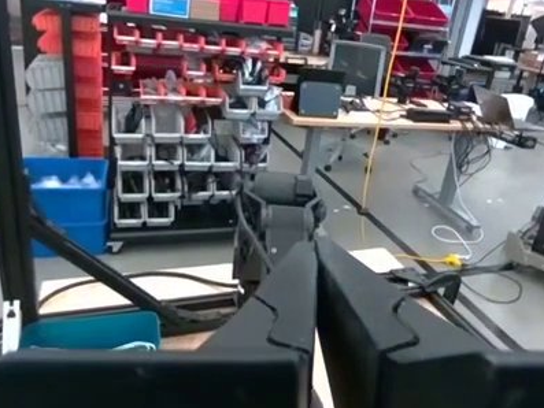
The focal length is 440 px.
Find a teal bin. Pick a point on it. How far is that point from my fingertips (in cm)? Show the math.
Where the fingertips would meet: at (310, 257), depth ≈ 10.9 cm
Teal bin: at (106, 332), depth ≈ 64.0 cm
Ahead = object depth - fingertip depth = 64.0 - 10.9 = 53.1 cm
Right of the fingertips ≈ -24.5 cm
Down from the fingertips ≈ 20.0 cm
Distance = √(ahead² + right² + down²) = √(53.1² + (-24.5)² + 20.0²) = 61.8 cm
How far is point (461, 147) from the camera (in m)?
3.038
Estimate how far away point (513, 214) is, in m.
3.499
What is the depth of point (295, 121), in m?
2.442
